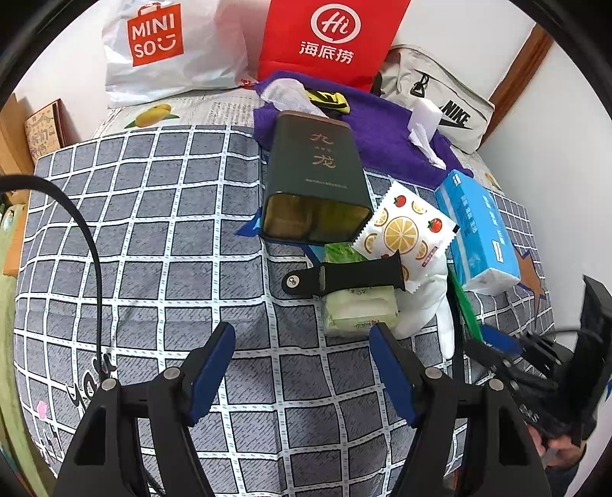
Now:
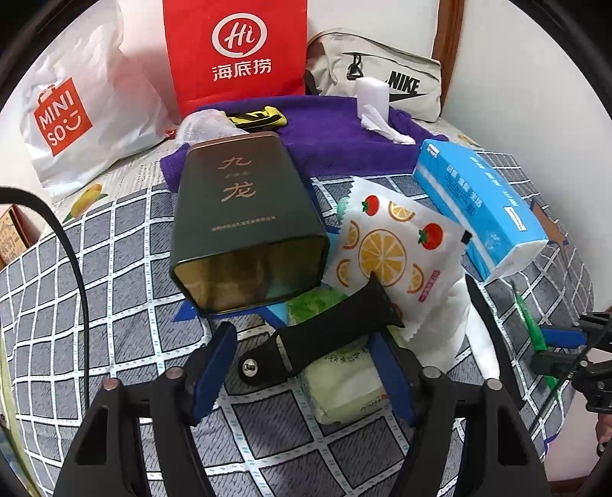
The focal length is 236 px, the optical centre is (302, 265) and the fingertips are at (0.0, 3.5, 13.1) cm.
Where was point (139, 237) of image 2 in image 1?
[214, 163]
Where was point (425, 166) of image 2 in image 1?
[446, 189]
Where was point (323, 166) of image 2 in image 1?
[372, 161]
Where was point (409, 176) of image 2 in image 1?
[431, 192]
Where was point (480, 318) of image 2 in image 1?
[450, 309]
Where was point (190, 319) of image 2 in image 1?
[249, 236]
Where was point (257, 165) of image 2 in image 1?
[337, 147]
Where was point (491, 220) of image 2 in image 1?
[479, 245]
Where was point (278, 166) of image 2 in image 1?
[352, 153]
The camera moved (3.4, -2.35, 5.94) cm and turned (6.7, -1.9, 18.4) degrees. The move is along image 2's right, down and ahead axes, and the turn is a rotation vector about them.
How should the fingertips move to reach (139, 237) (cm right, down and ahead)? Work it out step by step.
Same point in image 1: (214, 163)
Lens distortion: too large to triangulate
Depth by eye ≈ 16.8 cm
Right of the camera ≈ -14.2 cm
Down from the camera ≈ -2.4 cm
Offset = (right, down, depth) - fingertips = (-14.2, -2.4, 16.8) - (0.0, 3.5, 13.1) = (-14.2, -5.9, 3.7) cm
Between the fingers? no
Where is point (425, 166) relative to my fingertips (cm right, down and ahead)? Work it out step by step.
Same point in image 1: (446, 189)
Lens distortion: too large to triangulate
Depth by eye ≈ 22.1 cm
Right of the camera ≈ 13.8 cm
Down from the camera ≈ -11.2 cm
Offset = (right, down, depth) - fingertips = (13.8, -11.2, 22.1) - (0.0, 3.5, 13.1) = (13.8, -14.7, 9.0) cm
Between the fingers? no
